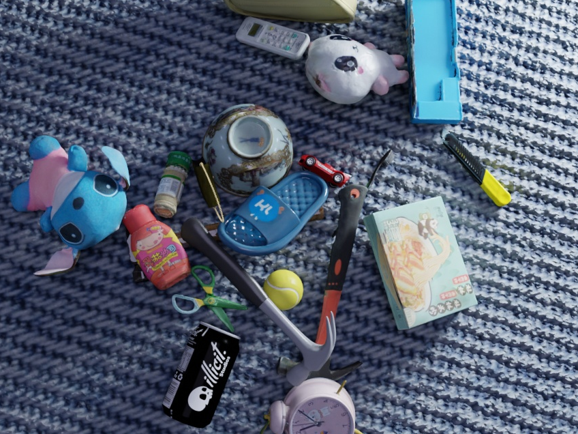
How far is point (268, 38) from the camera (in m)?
1.077
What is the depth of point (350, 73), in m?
1.020
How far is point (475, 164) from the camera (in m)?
1.095
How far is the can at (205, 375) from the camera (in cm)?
96.9
